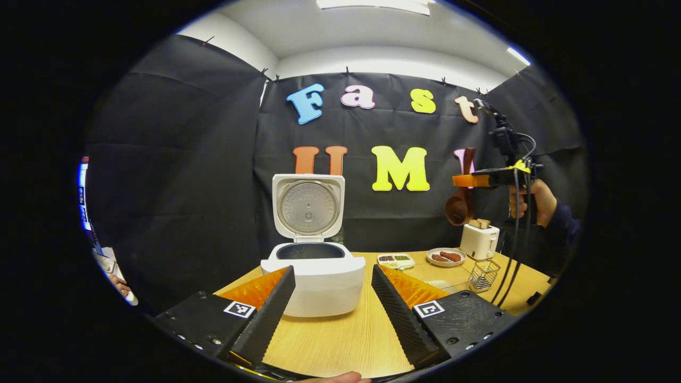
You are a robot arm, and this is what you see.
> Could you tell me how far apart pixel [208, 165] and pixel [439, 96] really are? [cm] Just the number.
150.6
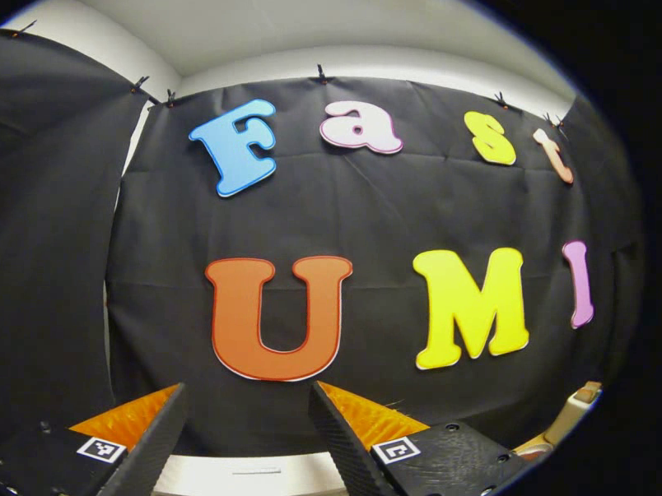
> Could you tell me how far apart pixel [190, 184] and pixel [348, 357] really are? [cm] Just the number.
59.6
